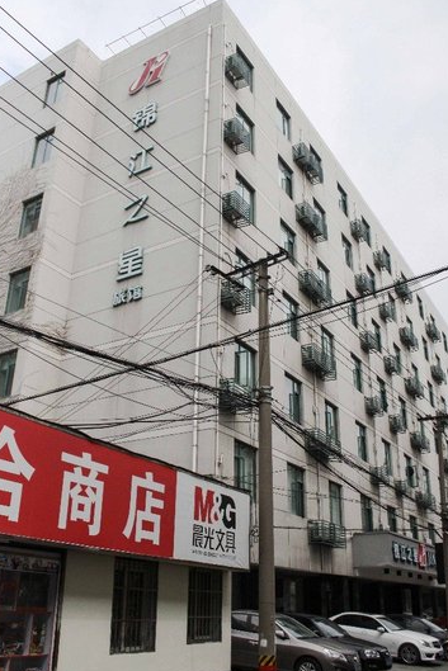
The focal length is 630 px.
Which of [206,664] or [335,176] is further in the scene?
[335,176]

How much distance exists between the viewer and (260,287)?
12.6 metres

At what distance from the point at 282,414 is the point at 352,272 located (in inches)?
529

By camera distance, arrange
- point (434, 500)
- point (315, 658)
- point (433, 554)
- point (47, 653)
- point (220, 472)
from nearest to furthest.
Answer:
point (47, 653)
point (315, 658)
point (220, 472)
point (433, 554)
point (434, 500)

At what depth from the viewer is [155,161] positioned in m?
24.1

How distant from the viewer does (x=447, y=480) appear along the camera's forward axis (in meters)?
42.8

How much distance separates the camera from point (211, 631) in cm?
1161

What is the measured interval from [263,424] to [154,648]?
4008mm

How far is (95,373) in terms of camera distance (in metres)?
21.9

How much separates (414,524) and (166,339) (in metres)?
20.7

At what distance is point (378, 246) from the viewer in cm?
3953

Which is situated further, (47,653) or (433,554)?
(433,554)

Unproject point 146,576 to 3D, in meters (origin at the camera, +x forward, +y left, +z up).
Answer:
(10.36, 1.27, -3.95)

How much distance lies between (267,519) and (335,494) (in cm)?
1652

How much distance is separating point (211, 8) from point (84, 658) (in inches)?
980

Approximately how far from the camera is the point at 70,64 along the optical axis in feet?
90.7

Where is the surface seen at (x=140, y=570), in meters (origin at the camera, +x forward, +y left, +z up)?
(10.24, 1.36, -3.80)

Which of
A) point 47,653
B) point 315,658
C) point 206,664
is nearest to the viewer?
point 47,653

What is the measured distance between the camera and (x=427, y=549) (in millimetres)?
30616

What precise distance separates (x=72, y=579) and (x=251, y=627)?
8.32m

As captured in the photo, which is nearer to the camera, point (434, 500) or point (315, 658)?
point (315, 658)

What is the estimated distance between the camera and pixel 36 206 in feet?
83.9

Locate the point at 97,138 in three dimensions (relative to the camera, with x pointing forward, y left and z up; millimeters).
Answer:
(26884, 5449, 8449)
